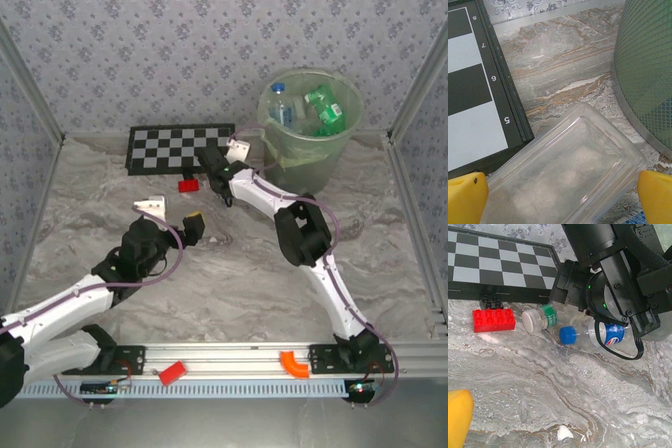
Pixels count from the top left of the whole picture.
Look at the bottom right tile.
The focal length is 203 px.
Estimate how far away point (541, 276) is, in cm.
41.2
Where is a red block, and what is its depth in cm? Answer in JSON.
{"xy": [494, 319], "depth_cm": 32.6}
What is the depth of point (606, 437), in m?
0.278
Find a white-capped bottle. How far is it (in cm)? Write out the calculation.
Location: (539, 318)
Edges: (523, 323), (556, 313)
Span in pixels = √((556 - 523)² + (323 - 313)²) = 34 px
Actual span ≈ 5.9 cm
Depth = focal length · actual span / span in pixels = 203 · 5.9 / 34 = 35.2 cm
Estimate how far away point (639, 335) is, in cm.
19.9
